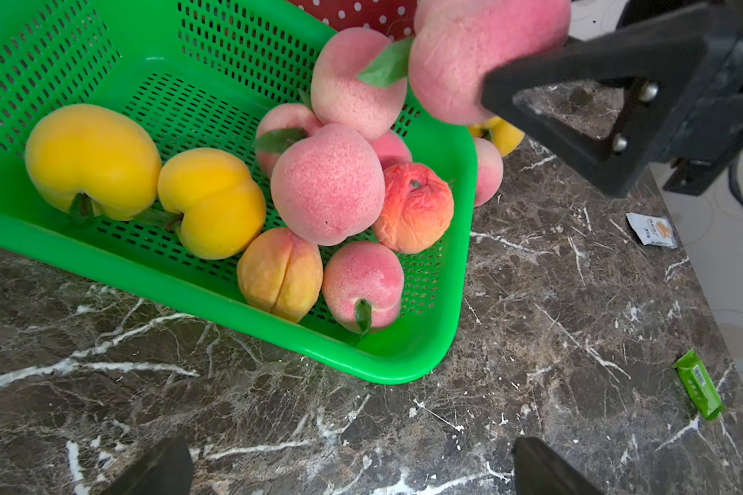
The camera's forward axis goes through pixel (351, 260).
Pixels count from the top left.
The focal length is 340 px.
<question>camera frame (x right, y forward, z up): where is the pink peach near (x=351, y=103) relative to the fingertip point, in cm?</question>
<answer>(0.1, 16.2, 16.5)</answer>
